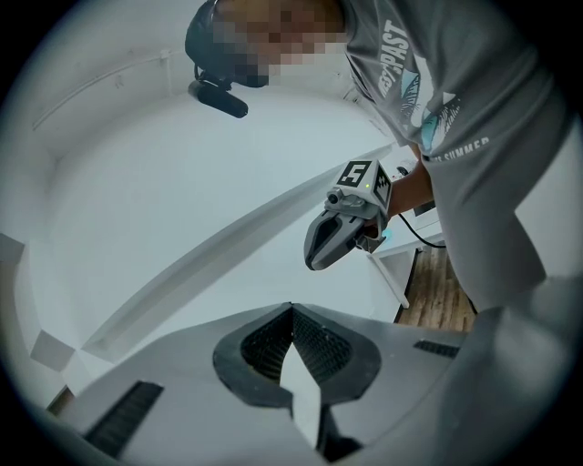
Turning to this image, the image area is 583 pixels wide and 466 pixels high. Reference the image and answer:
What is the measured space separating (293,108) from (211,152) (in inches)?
44.17

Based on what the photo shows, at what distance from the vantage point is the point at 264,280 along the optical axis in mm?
712

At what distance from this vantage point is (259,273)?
71.3cm

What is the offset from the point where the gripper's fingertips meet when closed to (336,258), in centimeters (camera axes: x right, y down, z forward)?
(6.1, -1.5, 9.7)

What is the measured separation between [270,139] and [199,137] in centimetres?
45.1

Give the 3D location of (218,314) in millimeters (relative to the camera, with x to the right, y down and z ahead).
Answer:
(-368, 402, 576)

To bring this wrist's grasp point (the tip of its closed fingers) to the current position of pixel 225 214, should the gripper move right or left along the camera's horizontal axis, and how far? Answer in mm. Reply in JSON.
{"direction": "left", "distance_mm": 306}

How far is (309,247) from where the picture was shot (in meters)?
0.224

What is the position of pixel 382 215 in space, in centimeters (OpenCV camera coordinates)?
(15.0, -3.1, 20.5)

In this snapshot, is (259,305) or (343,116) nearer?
(259,305)

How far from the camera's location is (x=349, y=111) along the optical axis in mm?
1853

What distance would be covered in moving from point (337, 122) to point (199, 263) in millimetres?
2016

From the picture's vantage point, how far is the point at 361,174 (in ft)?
0.640

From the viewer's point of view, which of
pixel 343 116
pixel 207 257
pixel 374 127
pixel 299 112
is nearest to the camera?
pixel 207 257

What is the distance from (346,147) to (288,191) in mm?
967

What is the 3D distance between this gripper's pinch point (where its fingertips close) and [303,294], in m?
0.719

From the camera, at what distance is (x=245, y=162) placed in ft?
2.235

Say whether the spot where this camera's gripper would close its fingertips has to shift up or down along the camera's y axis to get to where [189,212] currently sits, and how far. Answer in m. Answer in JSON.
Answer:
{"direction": "up", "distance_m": 0.144}

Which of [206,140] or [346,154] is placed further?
[346,154]

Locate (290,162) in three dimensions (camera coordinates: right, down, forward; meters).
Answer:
(-0.015, -0.454, 0.816)

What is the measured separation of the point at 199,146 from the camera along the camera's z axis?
1.984 ft

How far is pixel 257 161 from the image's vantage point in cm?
71.5

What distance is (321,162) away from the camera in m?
0.953

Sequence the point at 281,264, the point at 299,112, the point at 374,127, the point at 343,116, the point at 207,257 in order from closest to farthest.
the point at 207,257 < the point at 281,264 < the point at 299,112 < the point at 343,116 < the point at 374,127

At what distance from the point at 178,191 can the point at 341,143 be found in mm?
1427

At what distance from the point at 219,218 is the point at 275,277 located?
42.0cm

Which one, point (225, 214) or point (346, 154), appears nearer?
point (225, 214)
